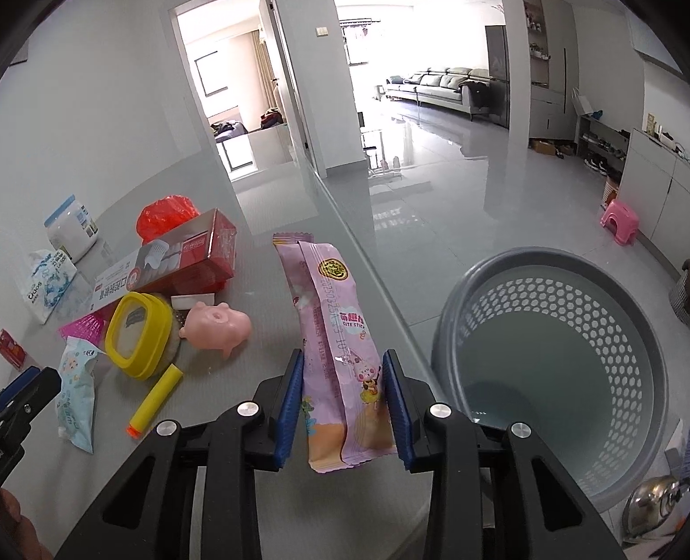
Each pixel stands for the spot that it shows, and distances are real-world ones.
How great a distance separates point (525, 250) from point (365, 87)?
6.70 meters

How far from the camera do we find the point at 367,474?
0.385ft

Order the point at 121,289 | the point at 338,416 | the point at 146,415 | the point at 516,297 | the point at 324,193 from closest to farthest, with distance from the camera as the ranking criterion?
the point at 338,416
the point at 146,415
the point at 121,289
the point at 516,297
the point at 324,193

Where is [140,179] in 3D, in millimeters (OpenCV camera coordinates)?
(-1390, -719, 1388)

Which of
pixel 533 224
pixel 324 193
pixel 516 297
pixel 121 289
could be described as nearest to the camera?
pixel 121 289

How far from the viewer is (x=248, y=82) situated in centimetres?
431.6

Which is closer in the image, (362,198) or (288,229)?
(288,229)

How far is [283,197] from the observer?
0.36 m

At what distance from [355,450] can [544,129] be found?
3.85 metres

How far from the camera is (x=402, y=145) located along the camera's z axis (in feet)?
8.93

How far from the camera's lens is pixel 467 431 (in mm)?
61

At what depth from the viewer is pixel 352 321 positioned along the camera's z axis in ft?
0.39

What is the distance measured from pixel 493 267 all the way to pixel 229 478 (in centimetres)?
25.7

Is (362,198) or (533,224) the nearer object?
(533,224)

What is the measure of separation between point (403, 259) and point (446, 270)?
0.740ft

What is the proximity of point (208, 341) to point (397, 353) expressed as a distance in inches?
5.01

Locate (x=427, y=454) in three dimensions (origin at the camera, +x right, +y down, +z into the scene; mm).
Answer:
(22, 45, 58)

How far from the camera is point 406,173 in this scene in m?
2.13

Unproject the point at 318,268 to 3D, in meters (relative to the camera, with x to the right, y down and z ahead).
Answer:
(-0.013, -0.006, 0.136)

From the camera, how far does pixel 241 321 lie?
182 mm

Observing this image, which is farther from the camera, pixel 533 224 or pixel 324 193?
pixel 533 224

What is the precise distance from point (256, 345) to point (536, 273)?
0.950ft

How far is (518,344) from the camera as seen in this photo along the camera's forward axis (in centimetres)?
30.1
